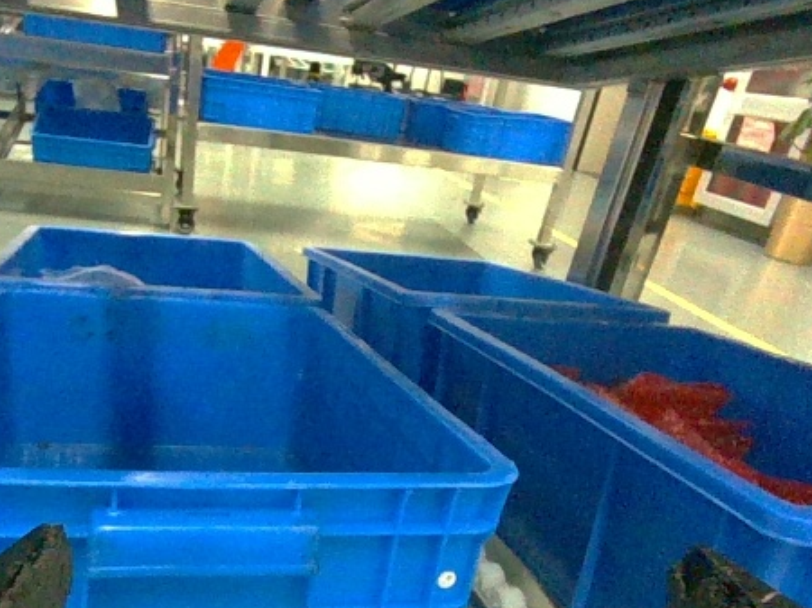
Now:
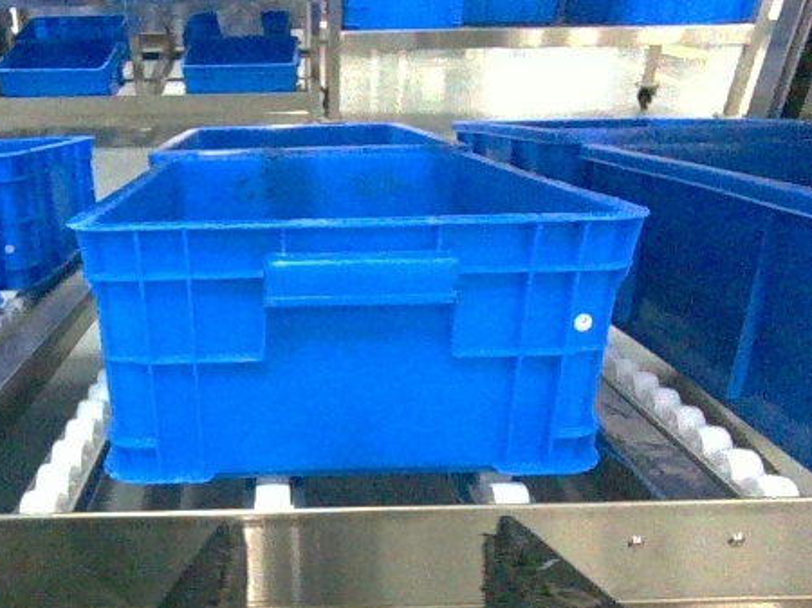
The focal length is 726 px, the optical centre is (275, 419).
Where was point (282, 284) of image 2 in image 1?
[110, 552]
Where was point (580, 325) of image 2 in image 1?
[443, 583]
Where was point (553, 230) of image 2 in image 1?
[421, 492]
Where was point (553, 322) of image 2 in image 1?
[416, 579]
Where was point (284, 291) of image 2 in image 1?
[112, 560]
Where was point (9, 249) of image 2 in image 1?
out of view
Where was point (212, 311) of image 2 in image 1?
hidden
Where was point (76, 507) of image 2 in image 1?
out of view
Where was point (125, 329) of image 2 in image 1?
out of view
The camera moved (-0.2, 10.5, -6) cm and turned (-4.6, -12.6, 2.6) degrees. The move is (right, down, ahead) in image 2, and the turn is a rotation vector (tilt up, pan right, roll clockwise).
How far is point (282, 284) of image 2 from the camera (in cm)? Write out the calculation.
Same point in image 1: (110, 552)
Lens distortion: small
With the camera's turn undone = (110, 552) rotated by (4.6, 12.6, -2.6) degrees = (278, 493)
Parallax in y = 493 − 284 = 209 px
Pixels from centre = 493 − 419 = 74 px
Depth = (focal length × move down − pixels from centre × move ahead) ÷ parallax = (726 × 10.5 − 74 × (-6)) ÷ 209 = (7623 − (-444)) ÷ 209 = 8067 ÷ 209 = 38.6 cm
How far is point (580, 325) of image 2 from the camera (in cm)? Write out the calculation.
Same point in image 1: (443, 583)
Lens distortion: small
With the camera's turn undone = (443, 583) rotated by (4.6, 12.6, -2.6) degrees = (626, 521)
Parallax in y = 521 − 325 = 196 px
Pixels from centre = 521 − 419 = 102 px
Depth = (focal length × move down − pixels from centre × move ahead) ÷ parallax = (726 × 10.5 − 102 × (-6)) ÷ 196 = (7623 − (-612)) ÷ 196 = 8235 ÷ 196 = 42.0 cm
